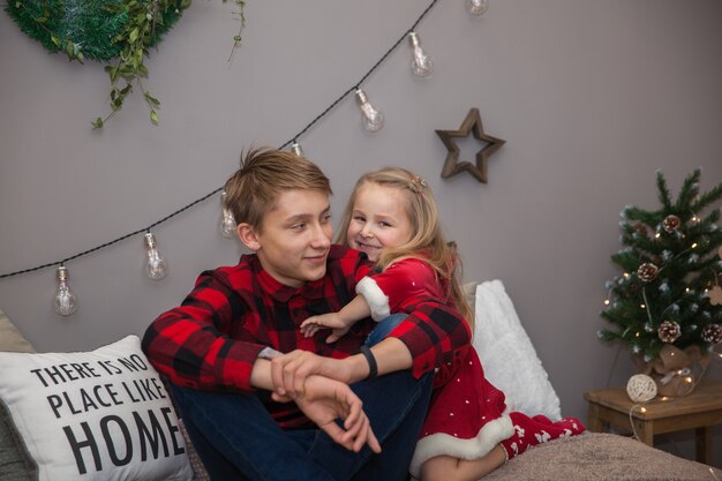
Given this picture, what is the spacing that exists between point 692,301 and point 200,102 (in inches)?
71.7

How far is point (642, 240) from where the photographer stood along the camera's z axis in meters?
2.69

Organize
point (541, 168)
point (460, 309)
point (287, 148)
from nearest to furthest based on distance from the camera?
point (460, 309) < point (287, 148) < point (541, 168)

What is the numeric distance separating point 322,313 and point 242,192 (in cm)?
34

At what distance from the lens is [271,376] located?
1327 mm

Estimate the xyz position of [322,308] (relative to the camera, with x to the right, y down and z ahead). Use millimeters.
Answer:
(-91, 161, 1740)

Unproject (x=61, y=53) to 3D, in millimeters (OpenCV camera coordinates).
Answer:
(-862, -538, 2121)

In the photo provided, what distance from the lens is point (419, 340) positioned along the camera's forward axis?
4.72 ft

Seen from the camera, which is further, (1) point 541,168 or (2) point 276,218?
(1) point 541,168

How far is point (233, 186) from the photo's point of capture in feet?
5.79

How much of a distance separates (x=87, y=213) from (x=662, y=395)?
206cm

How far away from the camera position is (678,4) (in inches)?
123

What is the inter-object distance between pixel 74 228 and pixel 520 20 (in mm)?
1776

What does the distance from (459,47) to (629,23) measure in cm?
84

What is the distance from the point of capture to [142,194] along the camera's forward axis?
2.23 meters

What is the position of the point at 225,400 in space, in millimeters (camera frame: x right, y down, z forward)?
(-248, 294, 1350)

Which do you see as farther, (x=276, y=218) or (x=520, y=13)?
(x=520, y=13)

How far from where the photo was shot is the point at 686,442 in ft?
10.3

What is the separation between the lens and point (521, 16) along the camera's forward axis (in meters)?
2.80

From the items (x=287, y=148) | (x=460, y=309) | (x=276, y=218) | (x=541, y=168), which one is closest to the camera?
(x=276, y=218)

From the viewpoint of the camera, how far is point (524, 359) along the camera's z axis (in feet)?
7.90

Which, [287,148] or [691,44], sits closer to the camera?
[287,148]

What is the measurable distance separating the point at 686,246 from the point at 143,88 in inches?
76.1
